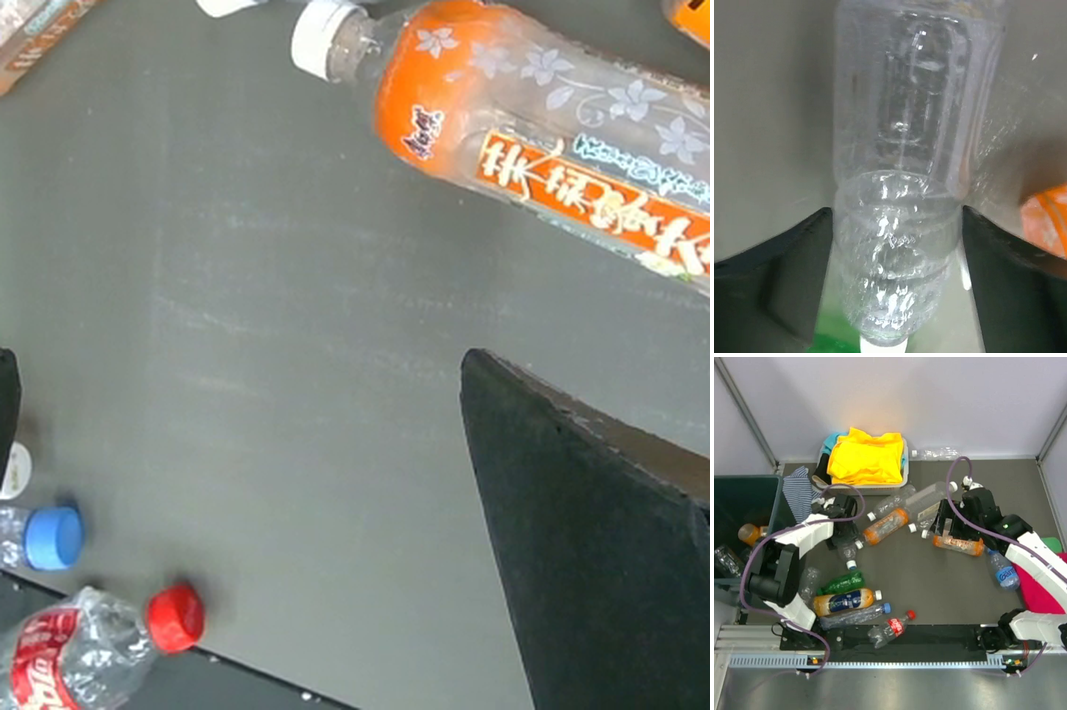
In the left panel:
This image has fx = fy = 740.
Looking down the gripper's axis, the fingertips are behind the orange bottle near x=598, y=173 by 9 centimeters.
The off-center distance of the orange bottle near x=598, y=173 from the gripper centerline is 11 centimeters to the right.
